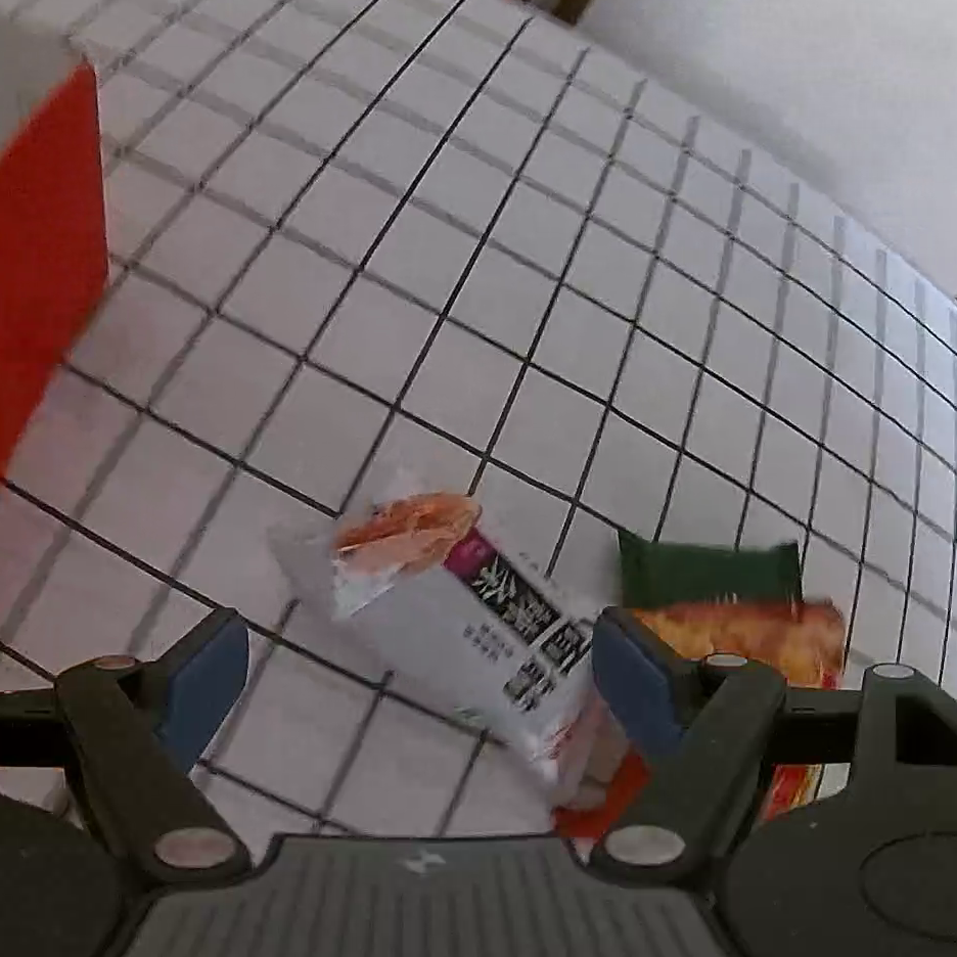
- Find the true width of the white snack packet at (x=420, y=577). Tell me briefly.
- For the white snack packet at (x=420, y=577), the width is 4.8 cm.
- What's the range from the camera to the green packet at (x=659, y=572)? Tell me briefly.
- Seen from the camera, the green packet at (x=659, y=572) lies at a depth of 27.1 cm.
